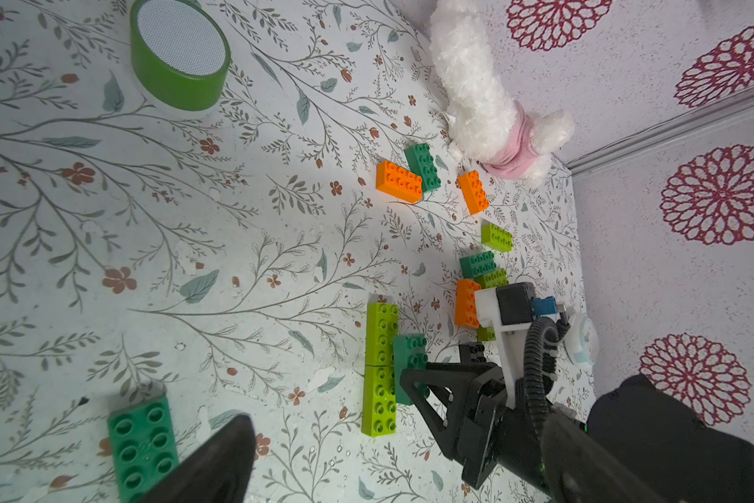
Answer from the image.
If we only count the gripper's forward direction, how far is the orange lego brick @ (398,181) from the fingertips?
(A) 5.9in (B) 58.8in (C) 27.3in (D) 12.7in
D
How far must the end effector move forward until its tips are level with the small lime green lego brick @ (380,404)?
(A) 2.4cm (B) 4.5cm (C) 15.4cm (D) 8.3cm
C
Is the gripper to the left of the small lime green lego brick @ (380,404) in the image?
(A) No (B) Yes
A
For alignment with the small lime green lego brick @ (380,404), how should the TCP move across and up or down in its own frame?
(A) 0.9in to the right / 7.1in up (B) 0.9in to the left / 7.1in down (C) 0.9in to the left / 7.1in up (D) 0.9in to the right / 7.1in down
B
